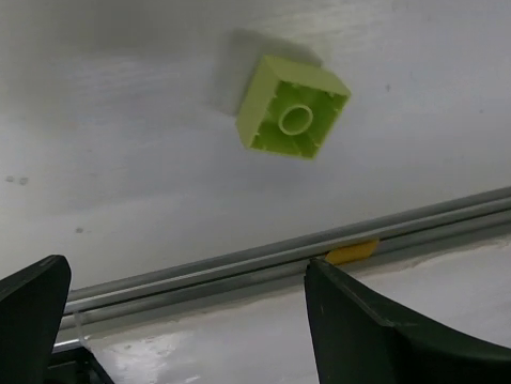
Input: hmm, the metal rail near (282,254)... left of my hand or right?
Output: Right.
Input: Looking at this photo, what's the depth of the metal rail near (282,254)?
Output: 0.252 m.
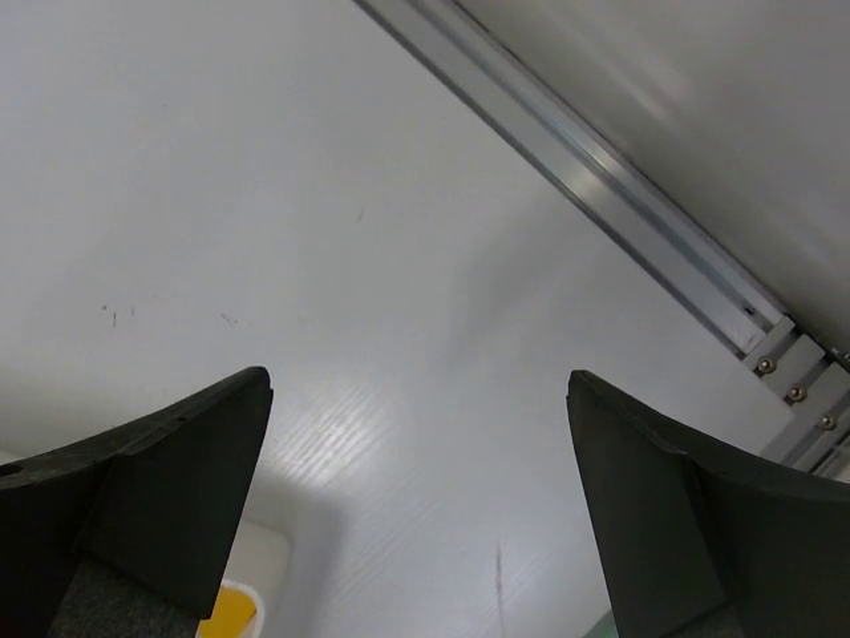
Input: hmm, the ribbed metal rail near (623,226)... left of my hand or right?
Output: Right.
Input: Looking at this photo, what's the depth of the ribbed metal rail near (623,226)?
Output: 0.374 m.
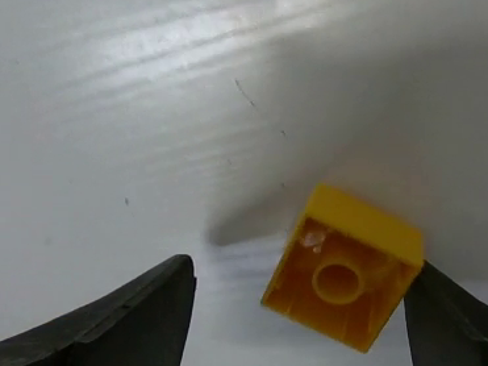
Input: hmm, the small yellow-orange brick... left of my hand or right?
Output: Right.
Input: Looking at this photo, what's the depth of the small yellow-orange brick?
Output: 0.132 m.
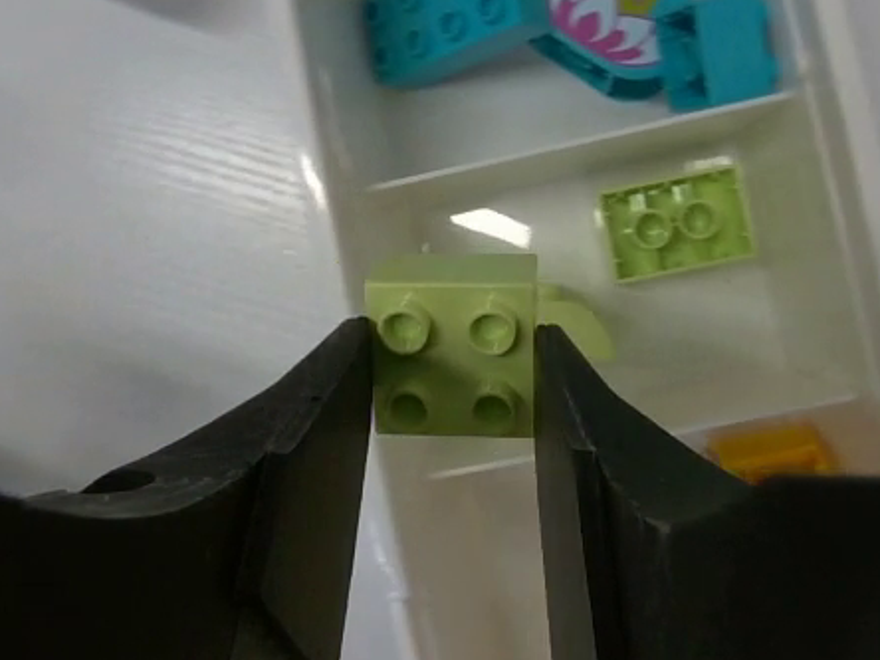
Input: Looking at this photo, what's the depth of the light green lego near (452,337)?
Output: 0.143 m.
